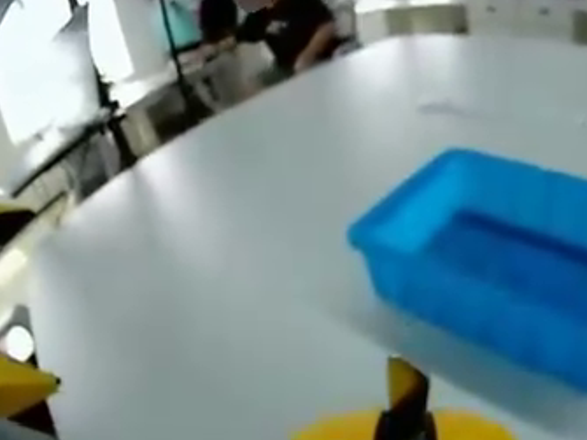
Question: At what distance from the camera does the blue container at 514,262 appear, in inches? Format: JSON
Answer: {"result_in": 8.6}

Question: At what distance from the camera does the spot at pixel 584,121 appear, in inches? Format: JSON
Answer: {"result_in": 13.5}

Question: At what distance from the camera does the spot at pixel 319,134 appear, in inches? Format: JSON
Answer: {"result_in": 20.2}

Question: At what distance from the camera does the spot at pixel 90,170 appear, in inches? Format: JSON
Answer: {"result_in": 69.8}

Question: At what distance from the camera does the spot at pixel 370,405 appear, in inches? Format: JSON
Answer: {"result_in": 7.1}

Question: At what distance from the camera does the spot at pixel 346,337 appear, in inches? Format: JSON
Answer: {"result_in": 8.8}

